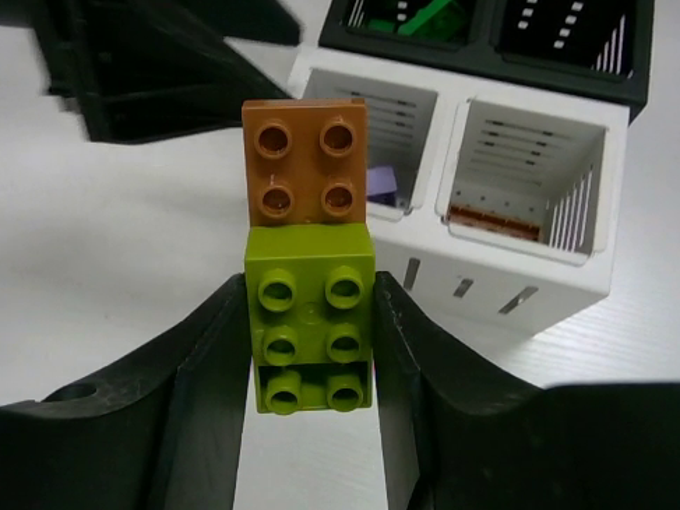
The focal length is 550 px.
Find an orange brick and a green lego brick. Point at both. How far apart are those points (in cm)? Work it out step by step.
Orange brick: pixel (305, 146), depth ≈ 14.0 cm
Green lego brick: pixel (310, 273), depth ≈ 13.3 cm
Difference across the image ≈ 3.1 cm
Depth difference = 14.0 - 13.3 = 0.7 cm
Straight-line distance = √(difference across the image² + depth difference²) = √(3.1² + 0.7²) = 3.2 cm
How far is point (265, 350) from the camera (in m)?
0.14
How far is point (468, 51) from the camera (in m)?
0.32
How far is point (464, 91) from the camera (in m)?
0.31
